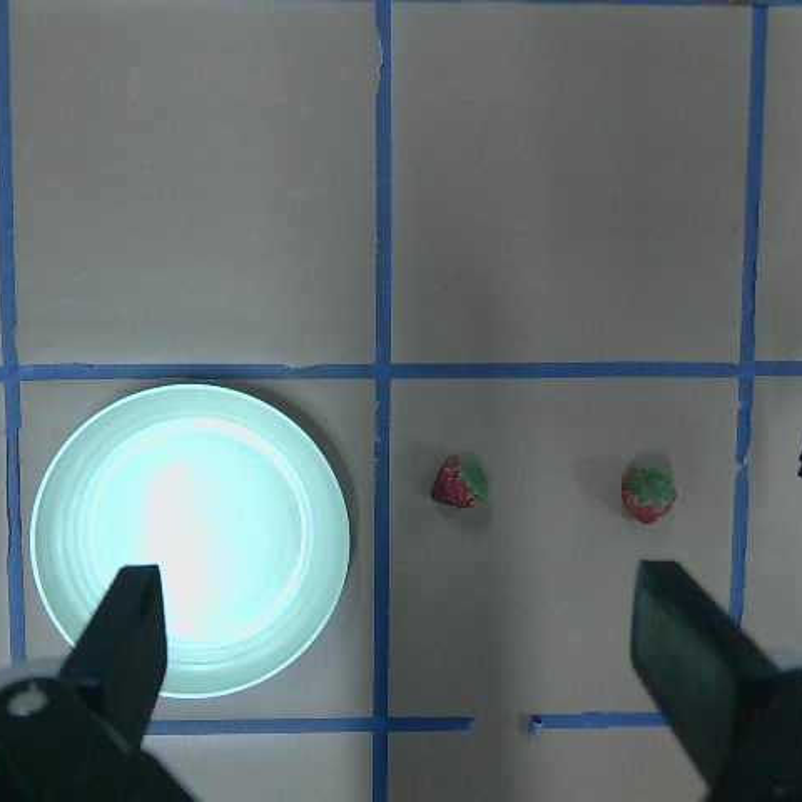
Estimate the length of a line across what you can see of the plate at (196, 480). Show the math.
Actual span ≈ 19.8 cm
Edges: (53, 459), (329, 612)
Span in pixels = √((329 − 53)² + (612 − 459)²) = 316 px
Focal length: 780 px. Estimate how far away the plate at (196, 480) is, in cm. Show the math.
Distance from the camera = focal length × actual span ÷ span in pixels = 780 × 19.8 ÷ 316 = 48.9 cm
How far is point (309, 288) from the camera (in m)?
0.501
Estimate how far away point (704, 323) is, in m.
0.511
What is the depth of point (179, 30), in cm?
48.8
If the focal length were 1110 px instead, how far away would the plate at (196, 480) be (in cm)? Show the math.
Distance from the camera = focal length × actual span ÷ span in pixels = 1110 × 19.8 ÷ 316 = 69.6 cm
